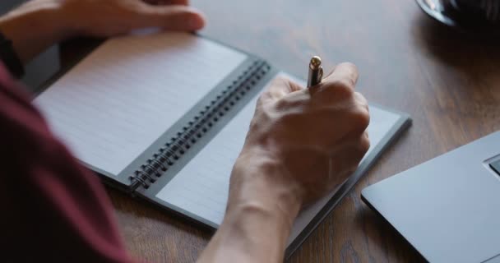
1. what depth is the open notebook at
About 72.6 cm from the camera.
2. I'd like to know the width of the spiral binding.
Somewhere near 1.4 cm.
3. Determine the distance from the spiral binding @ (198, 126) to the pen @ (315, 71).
It's about 11.9 cm.
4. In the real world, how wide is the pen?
Something like 1.0 cm.
